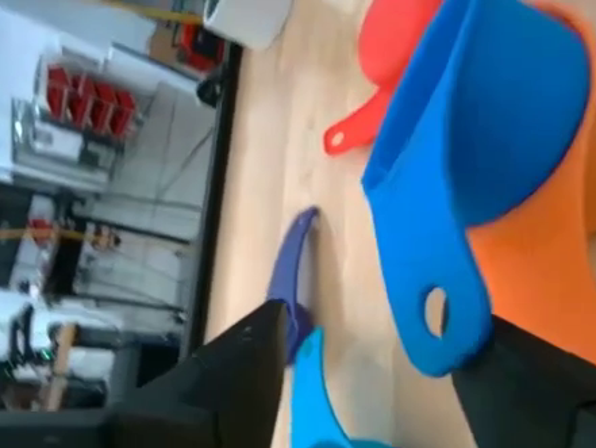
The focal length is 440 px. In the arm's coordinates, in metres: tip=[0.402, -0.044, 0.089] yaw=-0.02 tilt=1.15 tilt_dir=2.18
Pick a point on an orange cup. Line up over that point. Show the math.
Orange cup: pixel (579, 203)
Going straight down, the gripper lands at: (567, 374)
Offset right in the image ≈ 0.039 m
Offset up in the image ≈ 0.036 m
Image right, in the arm's axes = (cos(yaw), sin(yaw)) = (cos(-0.02), sin(-0.02)) = (1.000, -0.020)
Image up, in the arm's axes = (-sin(yaw), cos(yaw)) = (0.020, 1.000)
Move = offset right * image right + offset up * image up = 0.039 * (1.000, -0.020) + 0.036 * (0.020, 1.000) = (0.040, 0.035) m
Goal = tip + move = (0.402, -0.044) + (0.040, 0.035) = (0.442, -0.009) m
Length of the move = sqrt(0.040^2 + 0.035^2) = 0.053 m
Already lined up (within 0.02 m)? 0.053 >= 0.02, so no
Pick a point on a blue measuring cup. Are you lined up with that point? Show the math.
Blue measuring cup: pixel (484, 108)
Going straight down, the gripper lands at: (567, 374)
Offset right in the image ≈ 0.033 m (measured in the arm's xy plane; from this camera angle, the point appears left of the landing spot)
Offset up in the image ≈ 0.060 m
Image right, in the arm's axes = (cos(yaw), sin(yaw)) = (cos(-0.02), sin(-0.02)) = (1.000, -0.020)
Image up, in the arm's axes = (-sin(yaw), cos(yaw)) = (0.020, 1.000)
Move = offset right * image right + offset up * image up = 0.033 * (1.000, -0.020) + 0.060 * (0.020, 1.000) = (0.034, 0.059) m
Goal = tip + move = (0.402, -0.044) + (0.034, 0.059) = (0.436, 0.015) m
Length of the move = sqrt(0.034^2 + 0.059^2) = 0.068 m
Lined up (within 0.02 m)? 0.068 >= 0.02, so no
